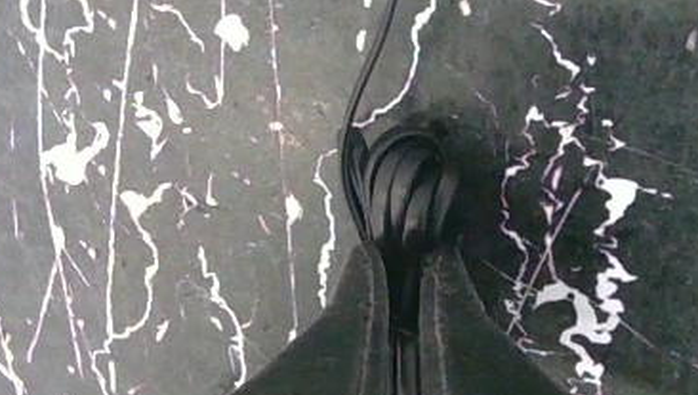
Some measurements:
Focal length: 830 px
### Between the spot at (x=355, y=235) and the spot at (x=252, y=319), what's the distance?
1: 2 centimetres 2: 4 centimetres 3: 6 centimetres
2

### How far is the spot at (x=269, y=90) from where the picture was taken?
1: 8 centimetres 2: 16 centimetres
2

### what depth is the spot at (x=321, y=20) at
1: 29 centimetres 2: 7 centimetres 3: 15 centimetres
3

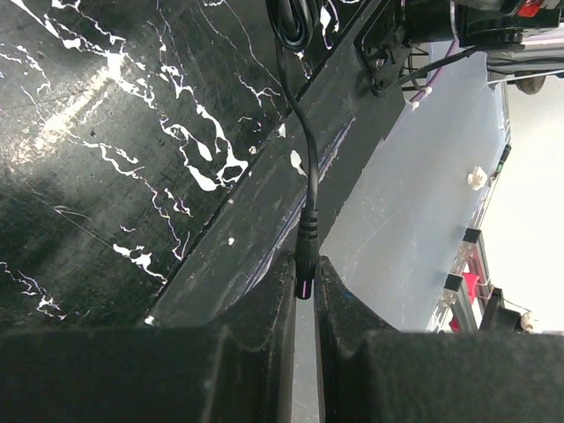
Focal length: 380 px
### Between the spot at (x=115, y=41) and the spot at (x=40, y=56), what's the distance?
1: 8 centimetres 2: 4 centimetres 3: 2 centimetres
2

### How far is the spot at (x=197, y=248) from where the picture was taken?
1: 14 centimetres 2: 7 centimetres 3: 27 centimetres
3

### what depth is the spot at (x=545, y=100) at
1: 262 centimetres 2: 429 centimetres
1

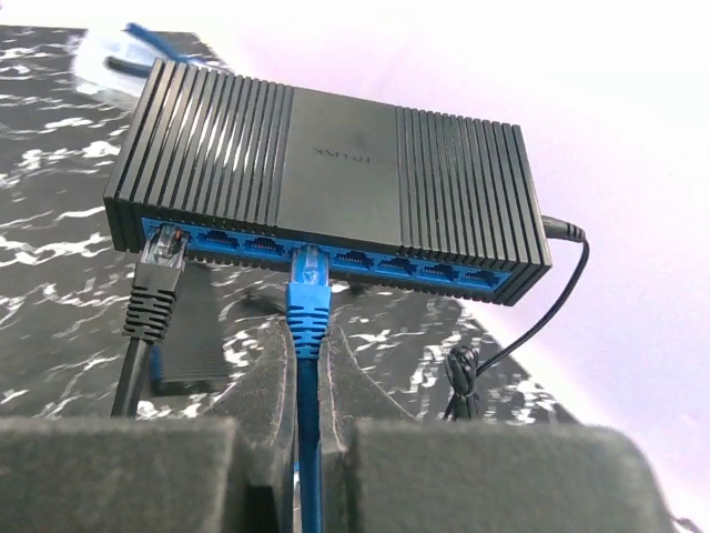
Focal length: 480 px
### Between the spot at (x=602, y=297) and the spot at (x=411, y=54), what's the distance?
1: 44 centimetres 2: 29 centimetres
1

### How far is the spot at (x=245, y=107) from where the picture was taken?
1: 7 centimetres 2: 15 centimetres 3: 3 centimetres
2

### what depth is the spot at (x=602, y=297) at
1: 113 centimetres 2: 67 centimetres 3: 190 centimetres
2

